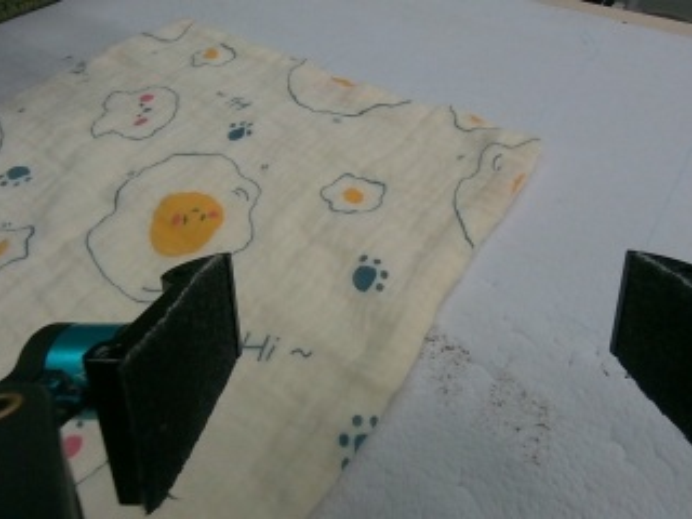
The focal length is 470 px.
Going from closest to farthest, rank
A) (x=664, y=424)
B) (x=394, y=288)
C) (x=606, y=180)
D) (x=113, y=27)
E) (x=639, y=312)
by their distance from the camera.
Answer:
(x=639, y=312) → (x=664, y=424) → (x=394, y=288) → (x=606, y=180) → (x=113, y=27)

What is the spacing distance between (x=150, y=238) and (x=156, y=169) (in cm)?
5.0

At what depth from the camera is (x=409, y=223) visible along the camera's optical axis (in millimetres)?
200

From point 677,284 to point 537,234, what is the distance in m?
0.12

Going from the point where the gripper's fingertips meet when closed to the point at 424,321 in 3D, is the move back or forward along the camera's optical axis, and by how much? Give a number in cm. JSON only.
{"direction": "forward", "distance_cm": 5.5}

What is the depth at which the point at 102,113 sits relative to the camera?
0.918ft

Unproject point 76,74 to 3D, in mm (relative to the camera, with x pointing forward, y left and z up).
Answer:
(315, 175, 121)

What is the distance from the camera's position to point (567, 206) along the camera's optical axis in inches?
7.79

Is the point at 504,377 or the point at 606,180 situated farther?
the point at 606,180

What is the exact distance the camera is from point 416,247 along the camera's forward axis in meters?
0.19

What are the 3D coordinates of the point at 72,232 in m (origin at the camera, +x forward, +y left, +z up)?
(0.214, 0.121, 0.012)

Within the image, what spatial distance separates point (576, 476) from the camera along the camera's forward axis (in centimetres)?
12.7

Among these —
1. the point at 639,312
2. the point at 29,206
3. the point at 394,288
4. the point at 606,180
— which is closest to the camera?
the point at 639,312

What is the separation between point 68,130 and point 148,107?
0.146ft

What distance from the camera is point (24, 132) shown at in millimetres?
272

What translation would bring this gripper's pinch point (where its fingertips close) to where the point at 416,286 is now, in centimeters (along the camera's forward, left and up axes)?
(6.5, -1.1, -0.2)

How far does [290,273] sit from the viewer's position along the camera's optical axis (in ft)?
0.61

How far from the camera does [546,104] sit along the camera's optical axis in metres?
0.25

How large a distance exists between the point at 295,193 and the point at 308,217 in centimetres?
1.8

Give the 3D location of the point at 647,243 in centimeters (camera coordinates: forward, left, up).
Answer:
(18.1, -12.1, 0.7)

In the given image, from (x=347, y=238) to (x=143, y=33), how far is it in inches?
10.48

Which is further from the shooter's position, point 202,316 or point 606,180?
point 606,180

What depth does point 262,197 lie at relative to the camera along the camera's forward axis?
21.8 centimetres

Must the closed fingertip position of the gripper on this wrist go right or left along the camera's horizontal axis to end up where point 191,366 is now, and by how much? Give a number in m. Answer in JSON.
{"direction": "left", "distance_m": 0.043}

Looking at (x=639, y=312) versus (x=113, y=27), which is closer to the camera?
(x=639, y=312)

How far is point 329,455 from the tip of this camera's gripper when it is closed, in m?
0.06
